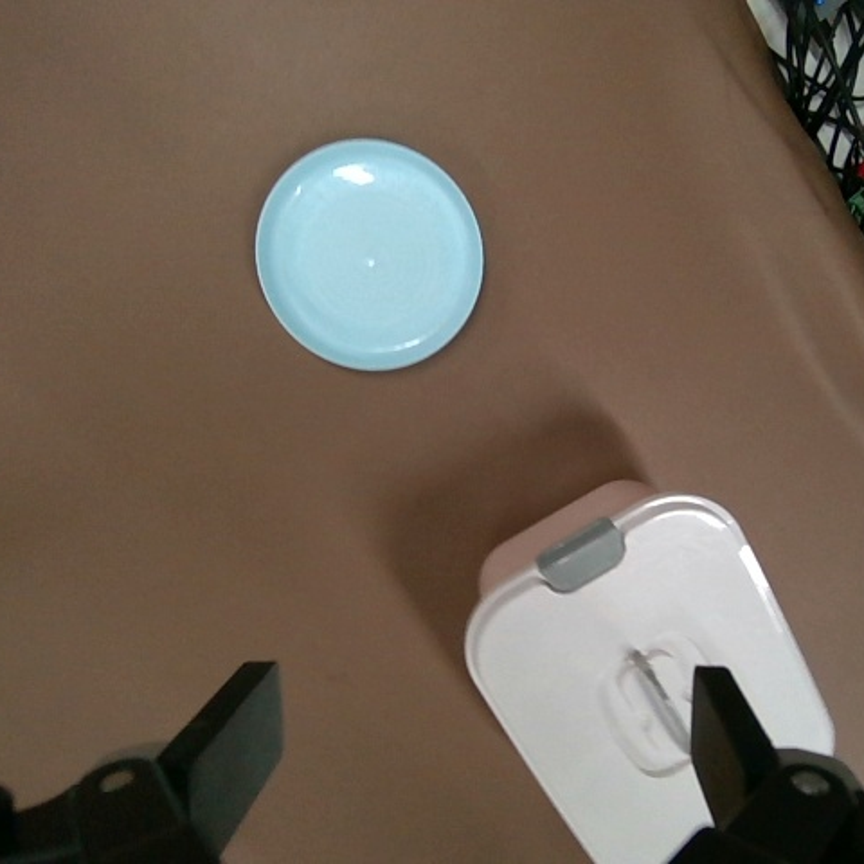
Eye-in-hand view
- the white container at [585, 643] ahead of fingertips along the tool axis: 36.7 cm
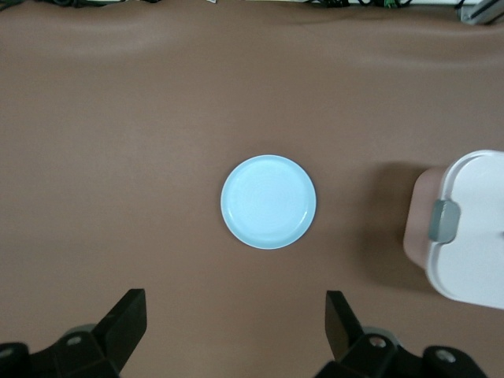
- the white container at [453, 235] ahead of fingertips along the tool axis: 29.9 cm
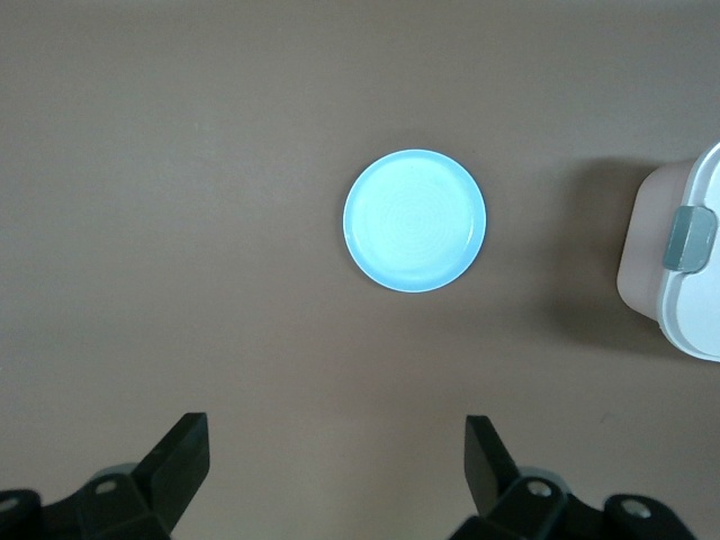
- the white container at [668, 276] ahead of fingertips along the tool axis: 28.2 cm
